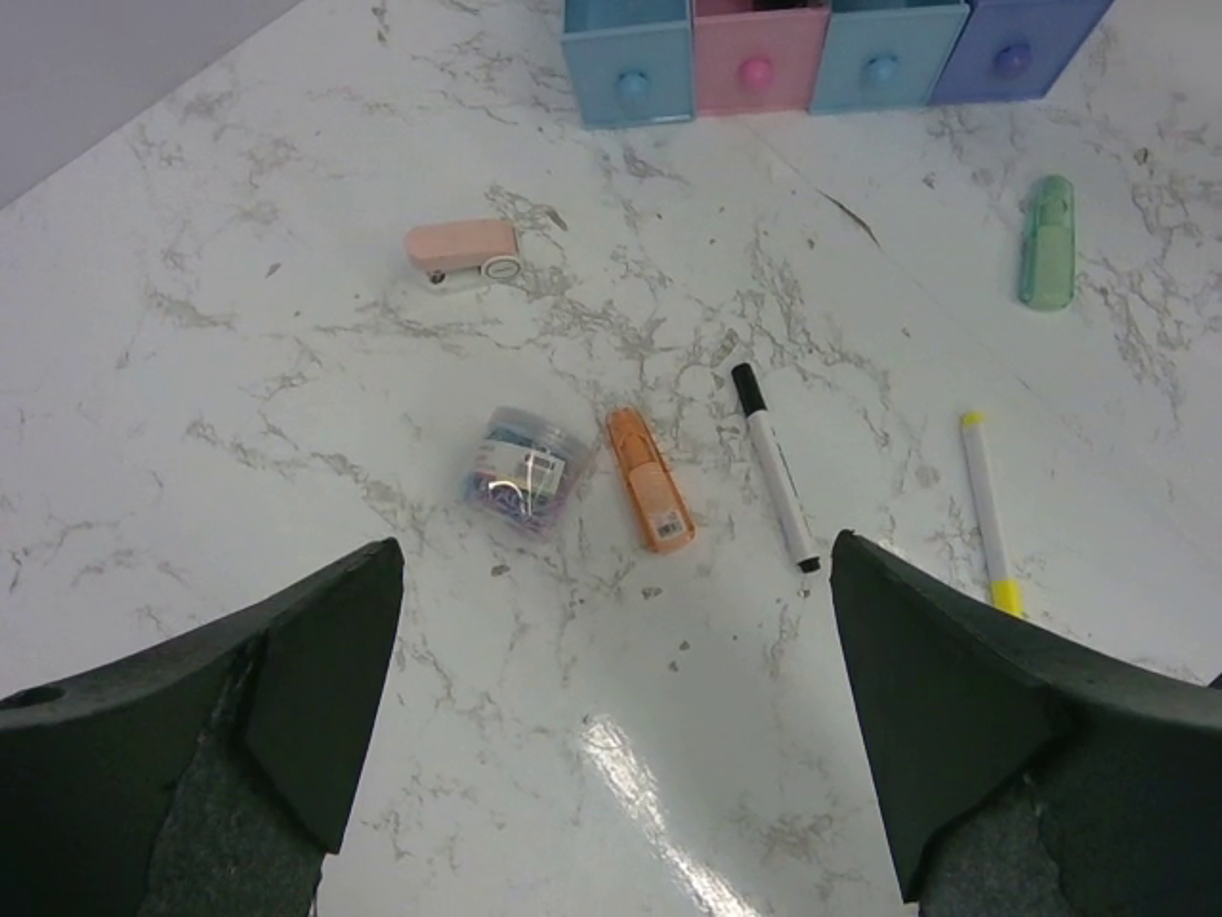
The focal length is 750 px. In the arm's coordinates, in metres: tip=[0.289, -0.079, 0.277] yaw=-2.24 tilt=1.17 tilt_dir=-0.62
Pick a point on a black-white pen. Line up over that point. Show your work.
Black-white pen: pixel (799, 543)
Where the gripper would land: (681, 634)
Gap right in the picture ≈ 0.064 m
Gap up in the picture ≈ 0.046 m
Picture right, in the arm's axes = (cos(yaw), sin(yaw)) = (cos(-2.24), sin(-2.24)) = (-0.620, -0.784)
Picture up, in the arm's axes = (-sin(yaw), cos(yaw)) = (0.784, -0.620)
Move = gap right · picture right + gap up · picture up = 0.064 · (-0.620, -0.784) + 0.046 · (0.784, -0.620) = (-0.004, -0.079) m
Target = tip + move = (0.289, -0.079) + (-0.004, -0.079) = (0.285, -0.158) m
Distance to move = √((-0.004)² + (-0.079)²) = 0.079 m
Lined up before moving (within 0.02 m)? 0.079 ≥ 0.02, so no
